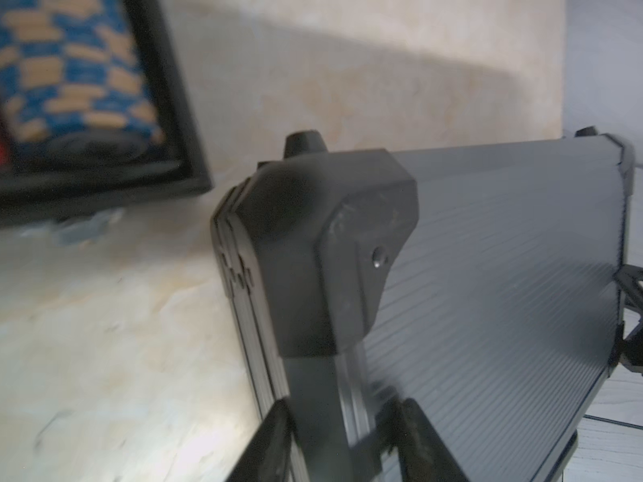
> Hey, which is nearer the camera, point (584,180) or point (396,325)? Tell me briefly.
Weighing point (584,180) against point (396,325) for camera distance, the nearer is point (396,325).
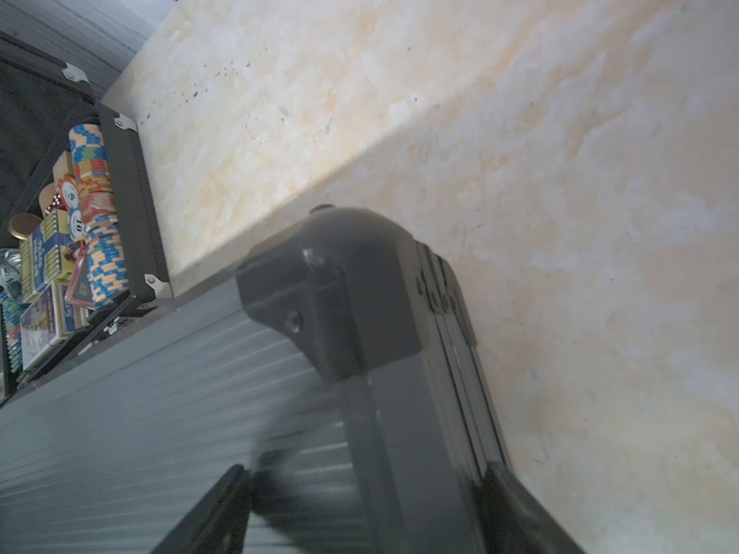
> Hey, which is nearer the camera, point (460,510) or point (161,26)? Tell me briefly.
Weighing point (460,510) against point (161,26) for camera distance, the nearer is point (460,510).
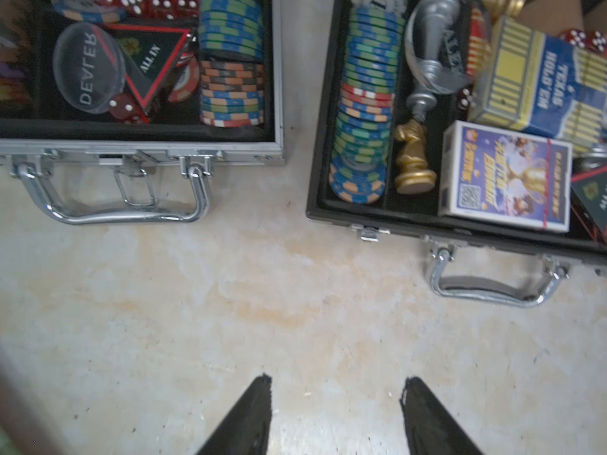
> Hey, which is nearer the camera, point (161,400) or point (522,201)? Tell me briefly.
Weighing point (161,400) against point (522,201) for camera distance, the nearer is point (522,201).
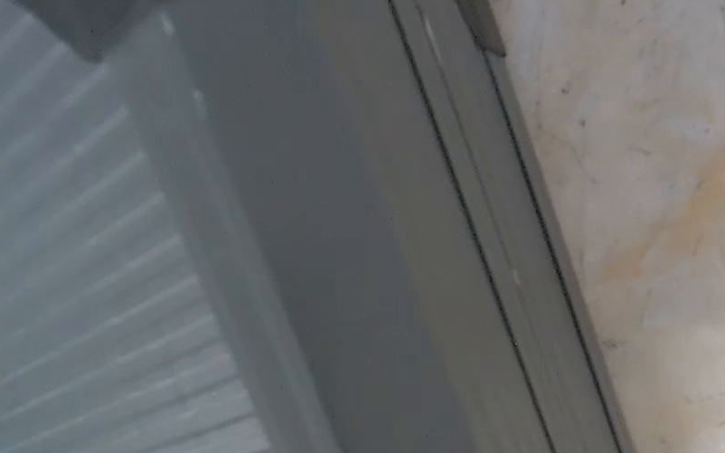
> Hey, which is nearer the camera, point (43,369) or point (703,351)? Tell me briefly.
Weighing point (43,369) against point (703,351) for camera distance, the nearer is point (43,369).
